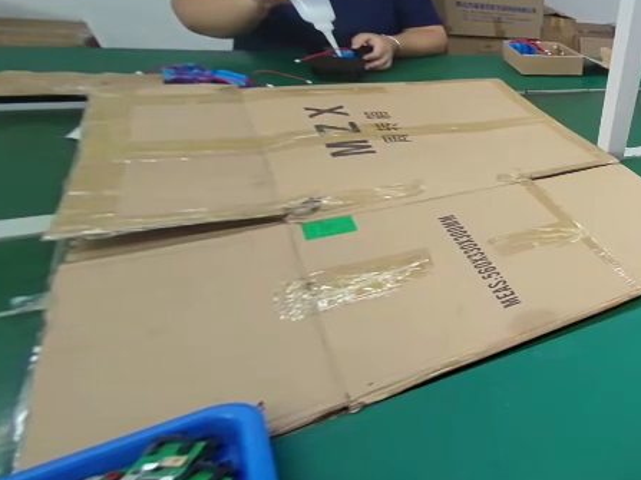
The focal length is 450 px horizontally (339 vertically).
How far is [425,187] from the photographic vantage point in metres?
0.758

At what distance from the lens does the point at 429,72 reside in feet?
4.208

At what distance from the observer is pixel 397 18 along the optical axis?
138.4 cm

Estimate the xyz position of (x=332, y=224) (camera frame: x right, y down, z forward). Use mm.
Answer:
(-1, -22, 721)

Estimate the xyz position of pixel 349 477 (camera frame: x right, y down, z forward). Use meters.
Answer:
(0.018, 0.233, 0.444)

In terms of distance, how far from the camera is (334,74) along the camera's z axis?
122.2 centimetres

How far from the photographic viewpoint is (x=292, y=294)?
0.632 meters

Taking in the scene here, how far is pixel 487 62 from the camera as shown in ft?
4.315

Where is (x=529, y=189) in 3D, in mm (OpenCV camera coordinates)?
(238, -90, 711)

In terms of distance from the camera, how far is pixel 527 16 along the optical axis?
8.890 feet

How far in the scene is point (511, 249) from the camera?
60.0 centimetres

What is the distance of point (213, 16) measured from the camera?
1.295m
